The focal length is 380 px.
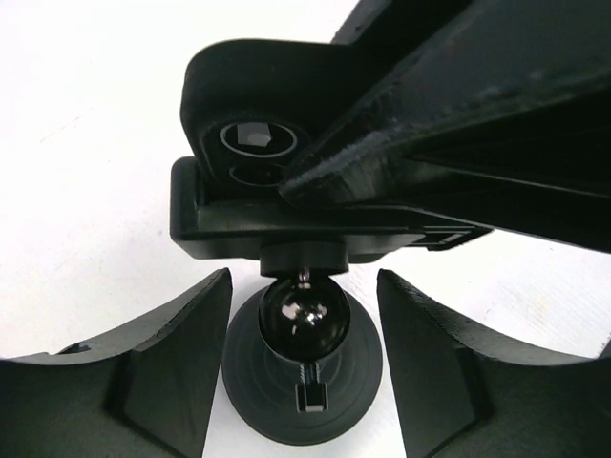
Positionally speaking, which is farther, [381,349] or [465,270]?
[465,270]

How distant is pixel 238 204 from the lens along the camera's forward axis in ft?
0.33

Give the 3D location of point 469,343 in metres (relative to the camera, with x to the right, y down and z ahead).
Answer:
(0.033, 0.022, 0.076)

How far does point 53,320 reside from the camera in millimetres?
271

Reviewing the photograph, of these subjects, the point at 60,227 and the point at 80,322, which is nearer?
the point at 80,322

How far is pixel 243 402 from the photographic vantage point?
0.829 ft

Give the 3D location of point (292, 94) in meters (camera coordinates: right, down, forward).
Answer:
(-0.003, -0.026, 0.068)

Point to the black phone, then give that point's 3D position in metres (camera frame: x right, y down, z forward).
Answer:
(250, 95), at (-0.010, -0.025, 0.068)

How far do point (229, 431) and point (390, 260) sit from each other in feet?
0.56

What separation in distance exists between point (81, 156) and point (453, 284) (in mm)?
329

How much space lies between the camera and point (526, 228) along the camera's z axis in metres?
0.08

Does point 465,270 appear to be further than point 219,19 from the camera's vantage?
No

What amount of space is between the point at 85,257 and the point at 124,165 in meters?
0.08

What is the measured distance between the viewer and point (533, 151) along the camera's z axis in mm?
62

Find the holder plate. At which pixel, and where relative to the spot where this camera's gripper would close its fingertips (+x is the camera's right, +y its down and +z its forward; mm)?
[315, 230], offset (4, -18, -46)

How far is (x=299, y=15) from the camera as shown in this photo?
389mm

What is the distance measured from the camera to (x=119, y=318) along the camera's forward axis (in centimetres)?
27.3

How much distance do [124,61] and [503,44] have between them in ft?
1.31

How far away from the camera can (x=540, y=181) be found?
6.2 cm
